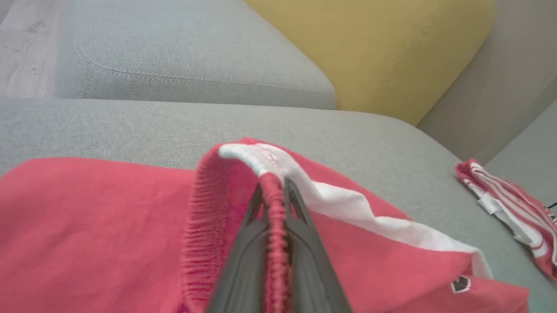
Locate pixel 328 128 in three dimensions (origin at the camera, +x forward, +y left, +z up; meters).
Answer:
(0.353, -0.069, 0.039)

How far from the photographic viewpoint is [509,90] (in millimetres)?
645

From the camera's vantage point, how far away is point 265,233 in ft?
0.247

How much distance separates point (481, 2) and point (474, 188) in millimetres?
477

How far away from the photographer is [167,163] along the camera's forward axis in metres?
0.190

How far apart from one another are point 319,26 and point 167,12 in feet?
1.379

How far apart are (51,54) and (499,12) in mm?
1417

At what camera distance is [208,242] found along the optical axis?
120mm

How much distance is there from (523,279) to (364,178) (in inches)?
8.10

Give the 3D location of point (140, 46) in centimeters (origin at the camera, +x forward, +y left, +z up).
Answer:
(39.7, 21.8, 17.5)

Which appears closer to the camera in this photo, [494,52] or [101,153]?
[101,153]

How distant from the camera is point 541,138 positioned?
0.783 meters

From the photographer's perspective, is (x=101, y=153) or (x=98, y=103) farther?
(x=98, y=103)

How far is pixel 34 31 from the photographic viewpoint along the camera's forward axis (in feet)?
3.129

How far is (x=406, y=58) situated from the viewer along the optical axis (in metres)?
0.571

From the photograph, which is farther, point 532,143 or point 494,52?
point 532,143

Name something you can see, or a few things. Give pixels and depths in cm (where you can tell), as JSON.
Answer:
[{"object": "garment", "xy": [75, 228]}, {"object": "yellow backrest", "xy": [383, 33], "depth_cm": 58.4}]

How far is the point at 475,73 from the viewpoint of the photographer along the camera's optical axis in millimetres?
700
